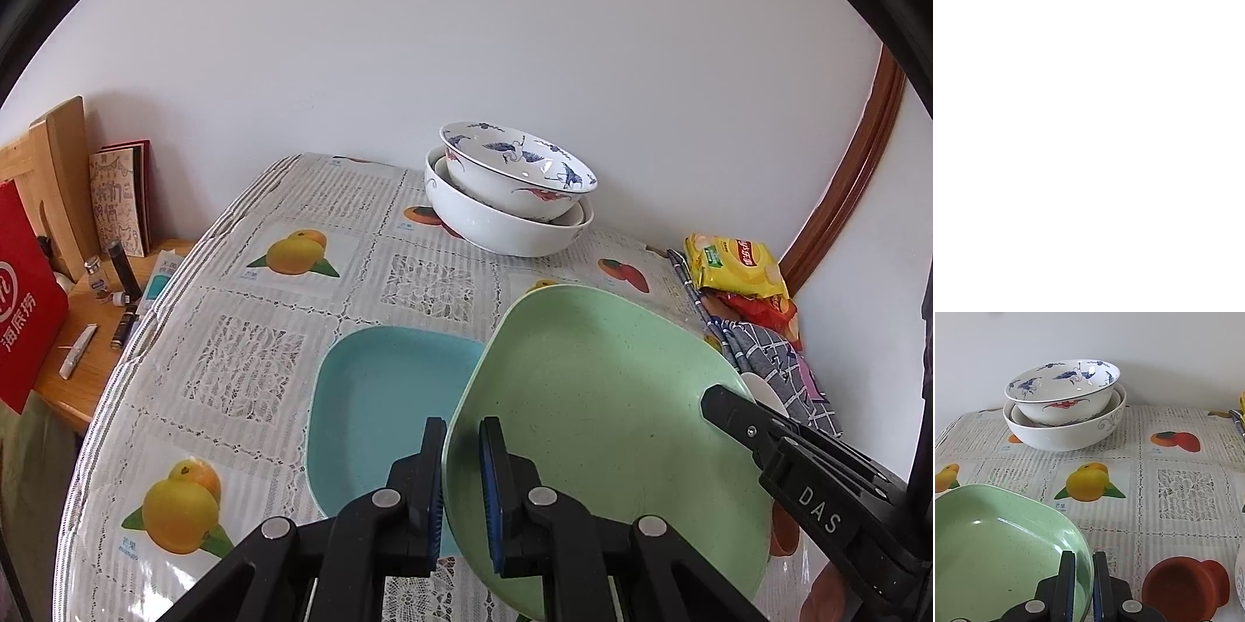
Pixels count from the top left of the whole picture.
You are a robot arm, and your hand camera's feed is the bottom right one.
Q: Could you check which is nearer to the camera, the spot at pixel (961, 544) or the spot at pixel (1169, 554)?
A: The spot at pixel (961, 544)
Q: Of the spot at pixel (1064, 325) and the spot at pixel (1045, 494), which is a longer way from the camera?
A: The spot at pixel (1064, 325)
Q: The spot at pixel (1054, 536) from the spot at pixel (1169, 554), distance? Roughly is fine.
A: About 6 in
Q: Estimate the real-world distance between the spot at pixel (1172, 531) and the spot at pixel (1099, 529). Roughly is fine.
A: About 3 in
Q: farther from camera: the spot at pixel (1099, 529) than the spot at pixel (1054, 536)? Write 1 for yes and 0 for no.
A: 1
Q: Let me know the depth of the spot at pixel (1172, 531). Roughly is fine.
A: About 10 in
